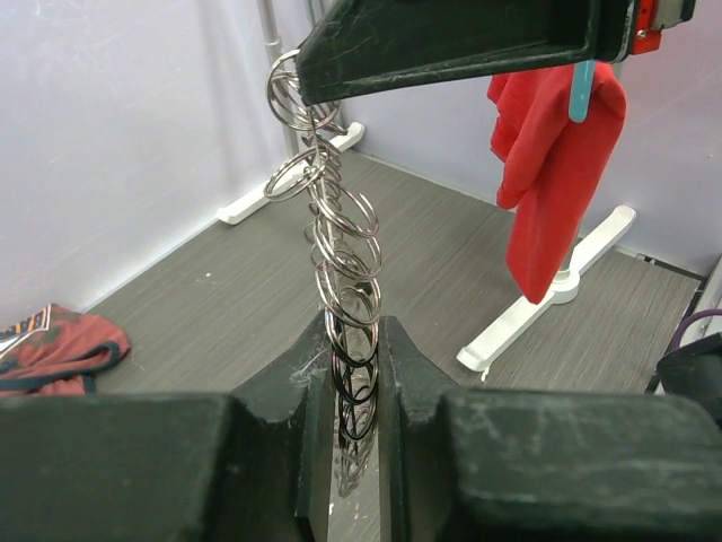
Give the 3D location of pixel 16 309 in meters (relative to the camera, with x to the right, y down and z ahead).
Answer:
(-0.511, 0.055, 0.648)

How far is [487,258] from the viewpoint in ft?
2.154

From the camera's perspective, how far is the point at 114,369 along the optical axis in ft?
2.003

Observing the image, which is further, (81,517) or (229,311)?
(229,311)

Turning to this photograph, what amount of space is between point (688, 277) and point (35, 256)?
0.915 meters

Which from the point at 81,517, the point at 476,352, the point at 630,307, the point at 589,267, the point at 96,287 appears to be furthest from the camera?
the point at 96,287

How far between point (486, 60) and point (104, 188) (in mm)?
700

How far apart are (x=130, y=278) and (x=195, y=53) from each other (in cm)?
37.9

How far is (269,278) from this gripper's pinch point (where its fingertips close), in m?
0.560

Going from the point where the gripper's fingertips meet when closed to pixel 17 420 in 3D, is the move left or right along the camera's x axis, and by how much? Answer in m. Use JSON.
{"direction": "left", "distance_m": 0.024}

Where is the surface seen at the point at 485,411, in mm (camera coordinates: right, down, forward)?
(10, 11, 34)

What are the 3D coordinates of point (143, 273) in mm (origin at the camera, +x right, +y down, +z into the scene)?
(-367, 1, 743)

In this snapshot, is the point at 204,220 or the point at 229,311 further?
the point at 204,220

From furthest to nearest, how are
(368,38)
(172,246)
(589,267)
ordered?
1. (172,246)
2. (589,267)
3. (368,38)

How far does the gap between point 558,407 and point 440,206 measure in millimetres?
741

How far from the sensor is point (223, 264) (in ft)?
2.392

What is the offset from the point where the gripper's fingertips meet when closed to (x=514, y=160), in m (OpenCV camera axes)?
(0.125, -0.106, 0.202)

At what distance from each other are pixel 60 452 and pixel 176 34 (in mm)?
770

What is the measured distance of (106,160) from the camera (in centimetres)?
65.9

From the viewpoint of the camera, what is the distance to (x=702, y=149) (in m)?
0.543

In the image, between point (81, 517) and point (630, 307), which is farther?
point (630, 307)

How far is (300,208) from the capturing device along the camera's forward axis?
805 millimetres

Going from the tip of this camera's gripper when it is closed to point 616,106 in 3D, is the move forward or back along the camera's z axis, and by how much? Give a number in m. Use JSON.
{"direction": "forward", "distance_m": 0.127}

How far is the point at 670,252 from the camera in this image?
0.646 m

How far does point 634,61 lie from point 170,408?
66.7 centimetres

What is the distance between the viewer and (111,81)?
0.620 meters

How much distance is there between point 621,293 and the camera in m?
0.580
